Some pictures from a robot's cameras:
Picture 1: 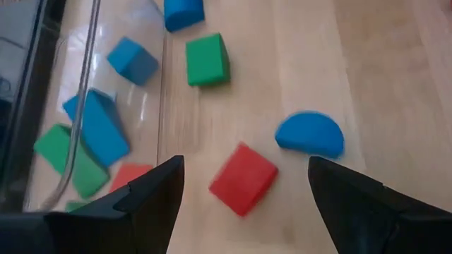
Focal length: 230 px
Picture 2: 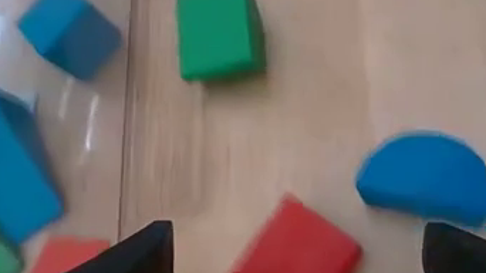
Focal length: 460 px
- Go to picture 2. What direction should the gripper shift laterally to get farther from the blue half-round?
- Left
